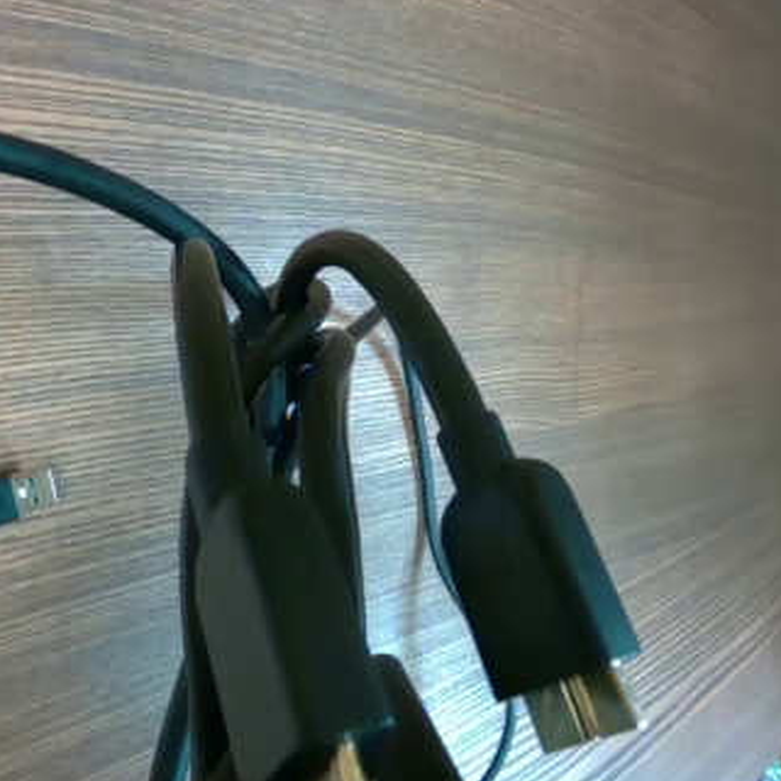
Let me know the length of the chunky black plug at (535, 591). Measure in millimeters. Roughly is fine.
29 mm

How long is the gold-tipped plug at (584, 706) from one end to the other in millimeters? Roughly is fine.
10 mm

What's the minimum gripper opening that fits around the chunky black plug at (535, 591) in millimeters? Roughly is fine.
16 mm

